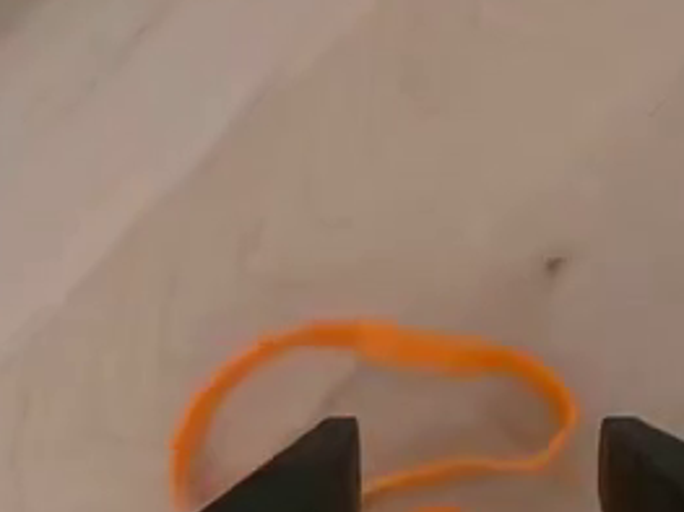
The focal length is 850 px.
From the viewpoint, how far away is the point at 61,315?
0.161m

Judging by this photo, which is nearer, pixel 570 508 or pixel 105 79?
pixel 570 508

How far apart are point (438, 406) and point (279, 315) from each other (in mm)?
33

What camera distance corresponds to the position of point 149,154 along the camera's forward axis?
164 millimetres

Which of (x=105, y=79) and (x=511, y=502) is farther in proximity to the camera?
(x=105, y=79)

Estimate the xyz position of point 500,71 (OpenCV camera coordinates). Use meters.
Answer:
(0.030, -0.034, 0.159)

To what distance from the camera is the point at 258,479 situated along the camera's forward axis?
3.28 inches

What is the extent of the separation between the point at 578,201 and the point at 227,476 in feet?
0.267

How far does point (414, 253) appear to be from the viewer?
6.11 inches

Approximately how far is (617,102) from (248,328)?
80mm

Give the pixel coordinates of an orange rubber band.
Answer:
(375,409)

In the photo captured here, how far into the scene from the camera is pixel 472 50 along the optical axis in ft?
0.527

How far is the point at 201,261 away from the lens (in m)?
0.159

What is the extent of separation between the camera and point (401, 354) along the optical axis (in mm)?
152

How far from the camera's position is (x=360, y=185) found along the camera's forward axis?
0.159 m

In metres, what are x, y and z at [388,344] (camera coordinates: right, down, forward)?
(0.009, 0.016, 0.153)
